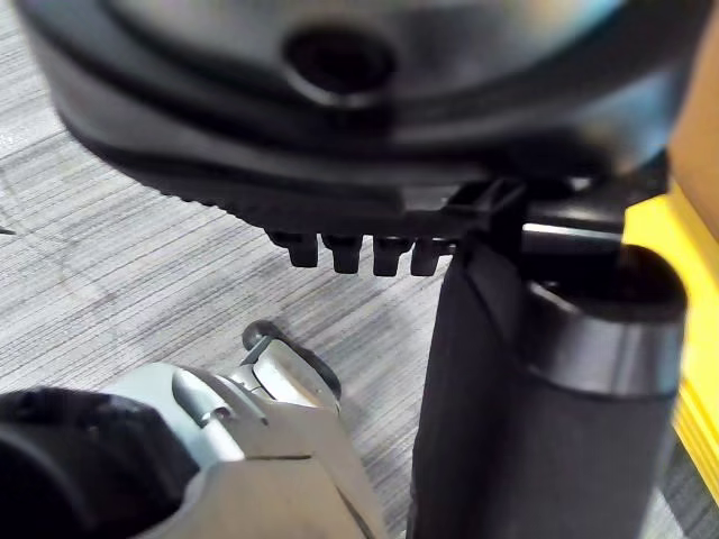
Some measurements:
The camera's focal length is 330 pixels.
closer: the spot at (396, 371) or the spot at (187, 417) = the spot at (187, 417)
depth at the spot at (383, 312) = 0.622 m
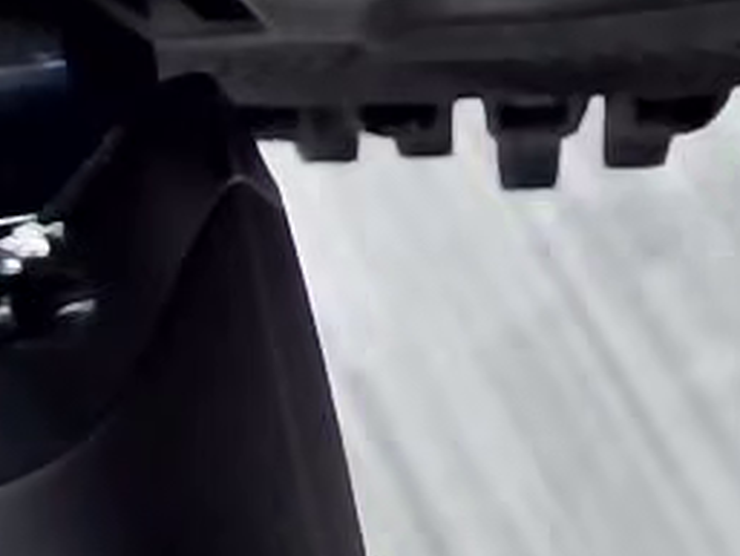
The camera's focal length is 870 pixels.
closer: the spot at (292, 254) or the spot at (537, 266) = the spot at (292, 254)
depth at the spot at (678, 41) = 0.074 m
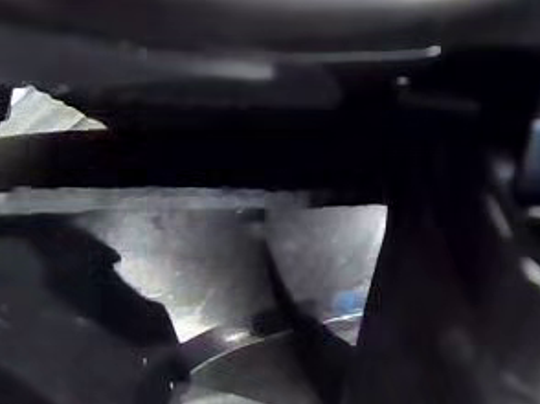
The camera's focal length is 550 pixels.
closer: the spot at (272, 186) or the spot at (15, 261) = the spot at (272, 186)
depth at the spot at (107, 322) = 0.153 m
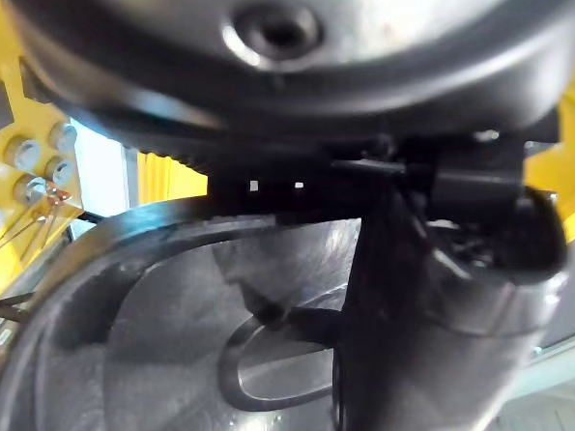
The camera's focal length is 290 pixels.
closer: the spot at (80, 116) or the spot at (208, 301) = the spot at (80, 116)
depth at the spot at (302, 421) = 0.132 m
